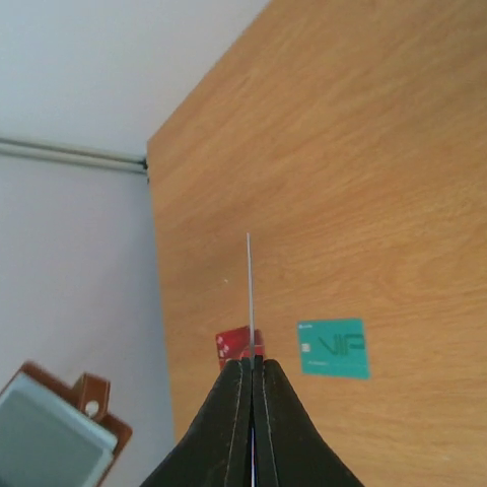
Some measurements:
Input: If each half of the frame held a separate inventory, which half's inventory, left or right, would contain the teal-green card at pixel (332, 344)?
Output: Right.
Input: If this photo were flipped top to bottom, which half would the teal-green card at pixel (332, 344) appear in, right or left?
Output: Right.
